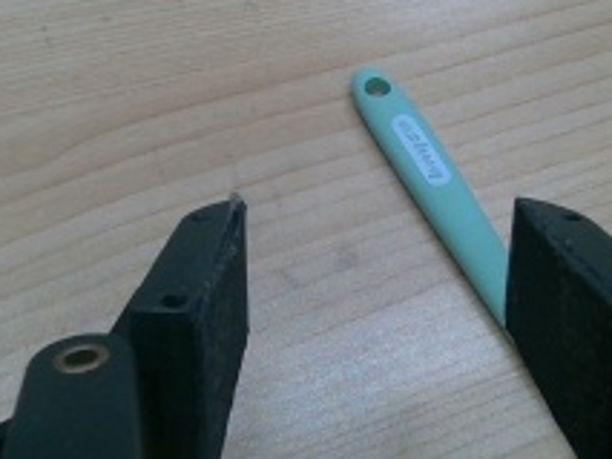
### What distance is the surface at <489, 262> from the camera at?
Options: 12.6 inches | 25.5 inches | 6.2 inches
6.2 inches

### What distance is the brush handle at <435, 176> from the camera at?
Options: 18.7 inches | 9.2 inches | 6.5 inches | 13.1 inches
6.5 inches

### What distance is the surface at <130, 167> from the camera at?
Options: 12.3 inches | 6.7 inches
6.7 inches

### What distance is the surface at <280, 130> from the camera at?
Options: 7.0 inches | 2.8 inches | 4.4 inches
7.0 inches

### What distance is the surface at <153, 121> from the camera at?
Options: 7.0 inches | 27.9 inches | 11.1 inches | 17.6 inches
7.0 inches

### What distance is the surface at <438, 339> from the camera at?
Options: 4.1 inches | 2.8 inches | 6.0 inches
6.0 inches

